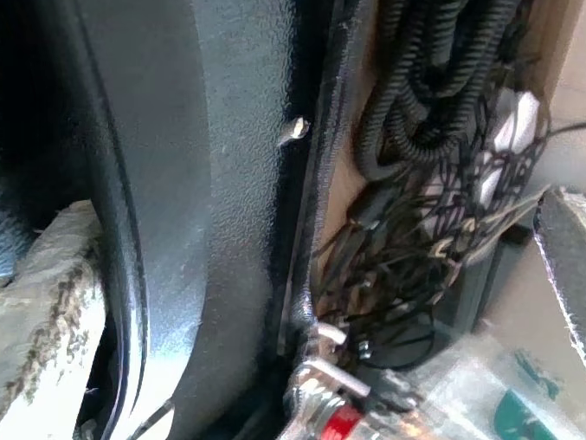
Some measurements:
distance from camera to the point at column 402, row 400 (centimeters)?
63.6 centimeters
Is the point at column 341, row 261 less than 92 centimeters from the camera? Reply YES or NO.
YES
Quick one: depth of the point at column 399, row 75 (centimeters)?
49.7 centimeters
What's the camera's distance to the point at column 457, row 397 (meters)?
0.619 meters
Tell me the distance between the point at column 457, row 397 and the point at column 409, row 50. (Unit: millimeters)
378 millimeters
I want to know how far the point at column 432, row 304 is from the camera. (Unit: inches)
30.1 inches
